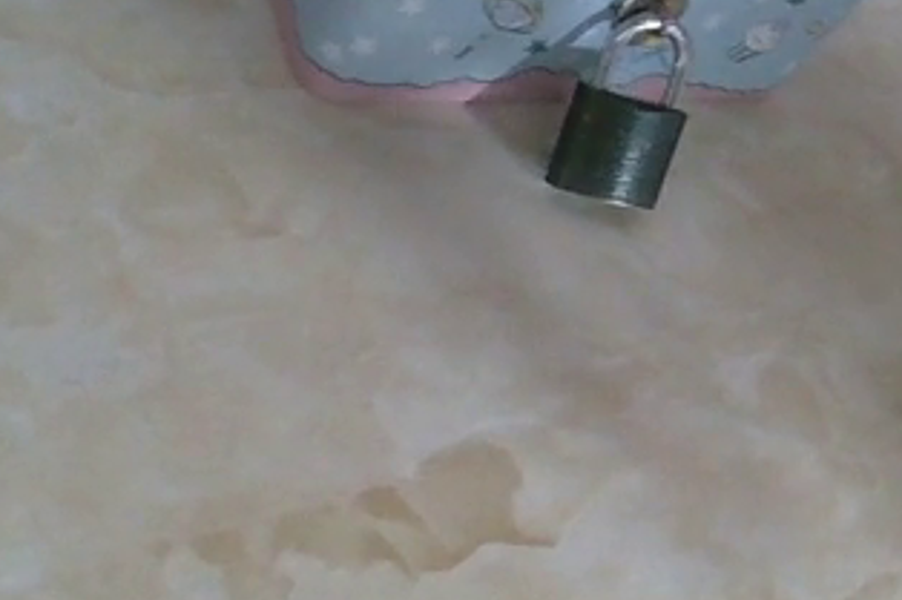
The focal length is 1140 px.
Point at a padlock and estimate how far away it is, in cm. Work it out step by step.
Location: (619, 142)
Endpoints: (598, 199), (661, 18)
Size in pixels = √((661 − 598)² + (199 − 18)²) = 192 px
Actual size ≈ 5.0 cm
Distance = focal length × actual size ÷ size in pixels = 1140 × 5.0 ÷ 192 = 29.7 cm
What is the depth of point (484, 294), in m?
0.28
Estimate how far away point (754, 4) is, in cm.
31.1
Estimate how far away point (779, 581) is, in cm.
27.2
